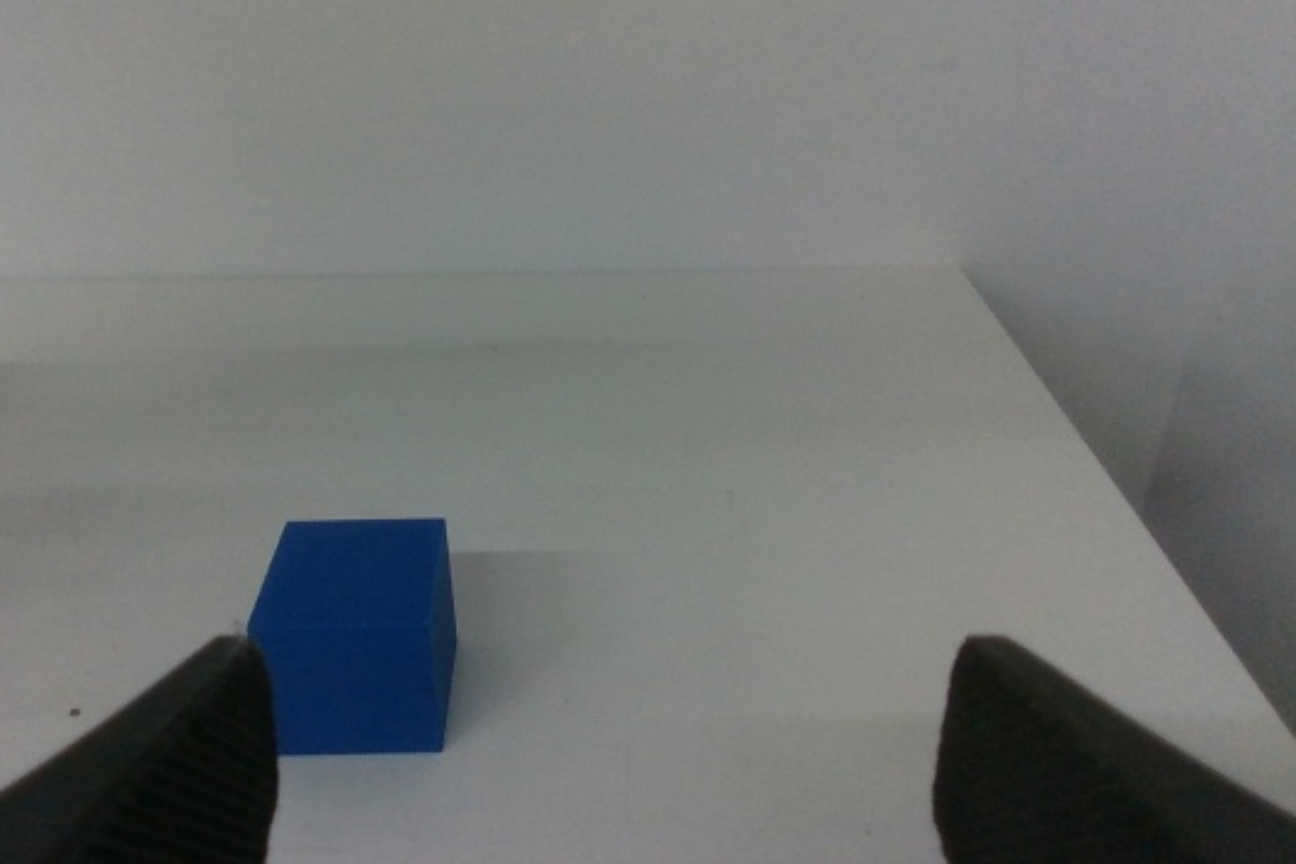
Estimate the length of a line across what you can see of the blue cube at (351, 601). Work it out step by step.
Real size ≈ 6.7 cm
Endpoints: (351, 520), (351, 753)
Apparent size = 753 − 520 = 233 px
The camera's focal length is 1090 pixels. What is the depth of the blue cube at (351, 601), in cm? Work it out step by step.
Depth = focal length × real size ÷ apparent size = 1090 × 6.7 ÷ 233 = 31.3 cm
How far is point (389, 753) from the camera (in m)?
0.317
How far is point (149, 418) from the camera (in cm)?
49.5
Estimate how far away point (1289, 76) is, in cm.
55.4
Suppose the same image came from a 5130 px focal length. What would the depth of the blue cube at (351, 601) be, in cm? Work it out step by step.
Depth = focal length × real size ÷ apparent size = 5130 × 6.7 ÷ 233 = 147.5 cm
